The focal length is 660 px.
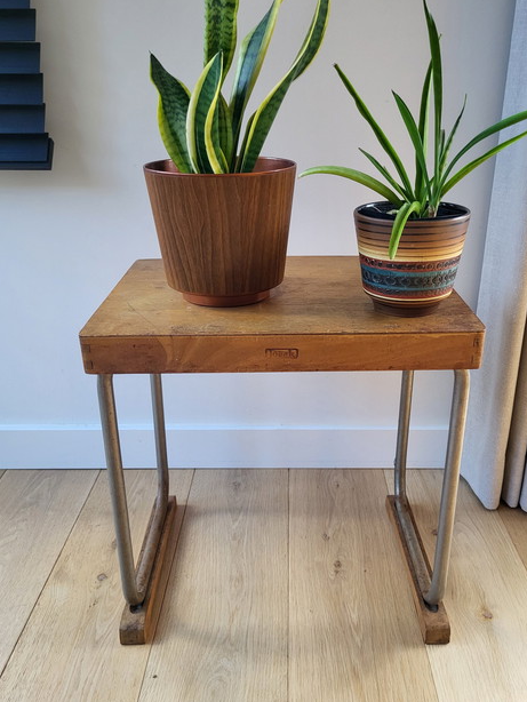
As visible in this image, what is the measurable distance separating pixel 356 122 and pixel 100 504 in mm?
987

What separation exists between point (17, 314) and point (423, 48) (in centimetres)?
102

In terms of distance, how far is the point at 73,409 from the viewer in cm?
158

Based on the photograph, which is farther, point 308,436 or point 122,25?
point 308,436

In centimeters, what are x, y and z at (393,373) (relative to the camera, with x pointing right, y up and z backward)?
(30, -5, -150)

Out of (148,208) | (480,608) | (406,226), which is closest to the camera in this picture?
(406,226)

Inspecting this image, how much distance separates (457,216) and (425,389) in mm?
665

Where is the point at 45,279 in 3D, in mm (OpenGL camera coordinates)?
(-477, 156, -1460)

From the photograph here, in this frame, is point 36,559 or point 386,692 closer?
point 386,692

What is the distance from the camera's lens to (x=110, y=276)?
1.45 metres

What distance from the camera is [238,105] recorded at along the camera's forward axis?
3.22ft

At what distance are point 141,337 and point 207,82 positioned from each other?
0.36 m

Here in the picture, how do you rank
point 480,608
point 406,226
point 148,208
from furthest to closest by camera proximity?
1. point 148,208
2. point 480,608
3. point 406,226

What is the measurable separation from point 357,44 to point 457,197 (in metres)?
0.36

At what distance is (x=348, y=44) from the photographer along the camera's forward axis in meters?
1.26

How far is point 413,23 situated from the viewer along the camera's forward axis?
4.09ft

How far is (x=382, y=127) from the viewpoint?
4.33 ft

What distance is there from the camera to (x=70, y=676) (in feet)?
3.53

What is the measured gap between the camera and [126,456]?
5.25 ft

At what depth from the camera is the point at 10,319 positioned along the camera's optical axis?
150 cm

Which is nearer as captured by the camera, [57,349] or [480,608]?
[480,608]

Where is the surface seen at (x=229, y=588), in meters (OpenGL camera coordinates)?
(-0.06, -0.45, -1.24)

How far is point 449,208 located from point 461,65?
1.40 ft
